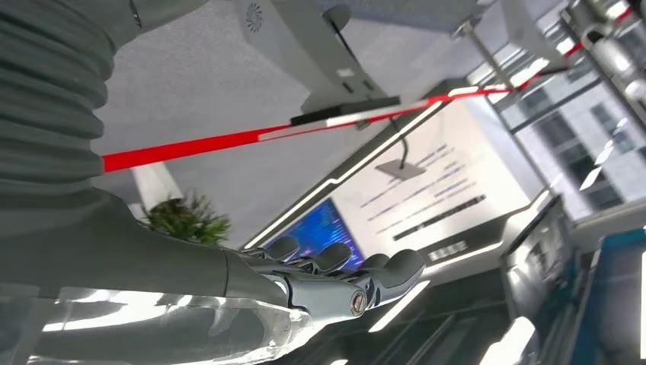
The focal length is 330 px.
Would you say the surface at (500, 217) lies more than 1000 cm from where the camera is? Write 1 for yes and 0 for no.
0
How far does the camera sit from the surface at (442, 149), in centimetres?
Around 508.6 cm
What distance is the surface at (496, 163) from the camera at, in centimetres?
Around 463.8 cm
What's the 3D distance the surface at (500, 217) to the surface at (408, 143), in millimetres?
Around 1787 mm
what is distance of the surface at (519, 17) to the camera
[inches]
Around 113.7 in
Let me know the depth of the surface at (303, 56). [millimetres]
Around 988 mm
